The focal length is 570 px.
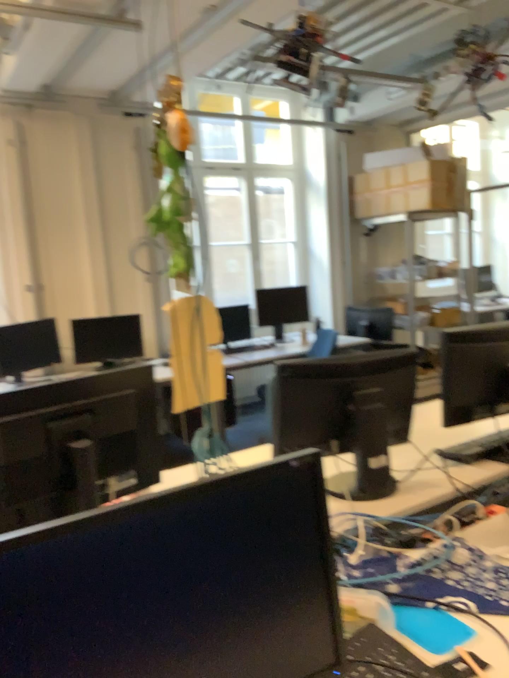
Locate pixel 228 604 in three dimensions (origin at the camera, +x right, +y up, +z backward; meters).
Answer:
(-0.04, -0.39, -0.83)

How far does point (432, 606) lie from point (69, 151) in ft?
14.4

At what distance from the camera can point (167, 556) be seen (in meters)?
0.79

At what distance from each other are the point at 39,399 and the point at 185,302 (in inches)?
16.8

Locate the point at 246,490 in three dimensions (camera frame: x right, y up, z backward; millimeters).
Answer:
(-13, -230, -857)

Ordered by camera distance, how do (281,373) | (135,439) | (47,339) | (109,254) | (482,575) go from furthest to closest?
(109,254) > (47,339) > (281,373) > (135,439) > (482,575)

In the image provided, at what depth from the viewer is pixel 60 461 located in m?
1.43

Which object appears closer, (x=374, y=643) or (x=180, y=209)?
(x=374, y=643)

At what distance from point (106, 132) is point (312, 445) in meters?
3.83

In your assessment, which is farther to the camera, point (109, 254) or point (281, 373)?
point (109, 254)

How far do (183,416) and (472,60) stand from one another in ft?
5.41

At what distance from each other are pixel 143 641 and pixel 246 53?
11.6 feet

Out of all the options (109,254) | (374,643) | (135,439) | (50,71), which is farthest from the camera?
(109,254)

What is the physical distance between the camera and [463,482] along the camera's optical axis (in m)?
1.92

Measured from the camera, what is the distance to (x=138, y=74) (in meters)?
4.00

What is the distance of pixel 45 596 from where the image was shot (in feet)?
2.34

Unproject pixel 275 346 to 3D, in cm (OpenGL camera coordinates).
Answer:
(17, -8, -474)

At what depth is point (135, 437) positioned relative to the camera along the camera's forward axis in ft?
5.22

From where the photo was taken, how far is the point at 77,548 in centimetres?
73

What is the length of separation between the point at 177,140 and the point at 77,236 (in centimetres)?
353

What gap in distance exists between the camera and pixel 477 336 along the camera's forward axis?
6.75 feet

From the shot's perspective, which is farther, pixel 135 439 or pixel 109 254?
pixel 109 254

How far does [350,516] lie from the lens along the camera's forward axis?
5.53 feet
